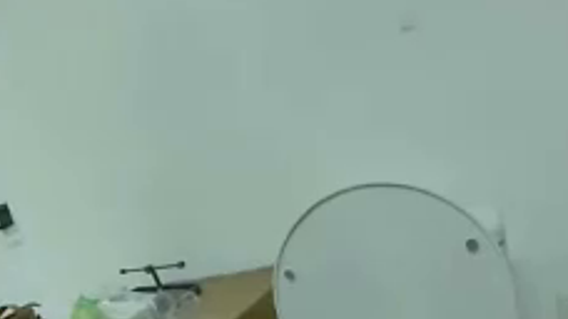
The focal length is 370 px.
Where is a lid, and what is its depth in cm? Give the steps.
Position in the image: (394, 290)
Edge pixels: (274, 282), (516, 314)
Size in the image = √((516 - 274)² + (314 - 282)²) = 244 px
Physical size ≈ 36.0 cm
Distance from the camera = focal length × physical size / size in the image = 370 × 36.0 / 244 = 54.6 cm
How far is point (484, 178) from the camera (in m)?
0.662
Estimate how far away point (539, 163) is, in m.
0.621
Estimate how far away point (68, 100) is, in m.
0.988
